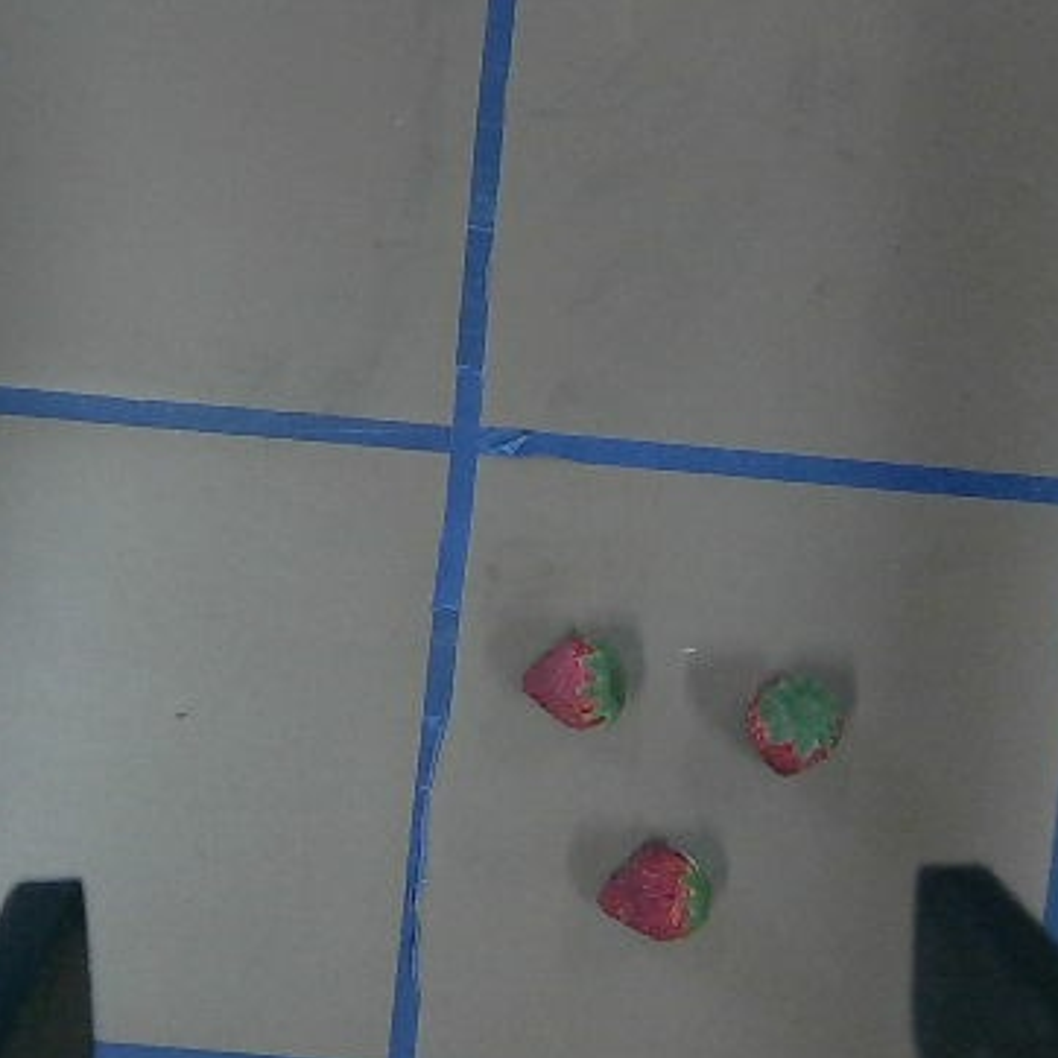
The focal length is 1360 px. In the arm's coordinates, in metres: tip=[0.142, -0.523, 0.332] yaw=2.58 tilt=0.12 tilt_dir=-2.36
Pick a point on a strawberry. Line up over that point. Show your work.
Strawberry: at (577, 682)
Going straight down, the gripper lands at: (411, 588)
Gap right in the image ≈ 0.055 m
Gap up in the image ≈ -0.031 m
Image right, in the arm's axes = (cos(yaw), sin(yaw)) = (cos(2.58), sin(2.58)) = (-0.846, 0.533)
Image up, in the arm's axes = (-sin(yaw), cos(yaw)) = (-0.533, -0.846)
Move = gap right × image right + gap up × image up = 0.055 × (-0.846, 0.533) + (-0.031) × (-0.533, -0.846) = (-0.030, 0.056) m
Goal = tip + move = (0.142, -0.523) + (-0.030, 0.056) = (0.112, -0.467) m
Length of the move = √((-0.030)² + 0.056²) = 0.064 m
Lined up before moving (within 0.02 m)? 0.064 ≥ 0.02, so no
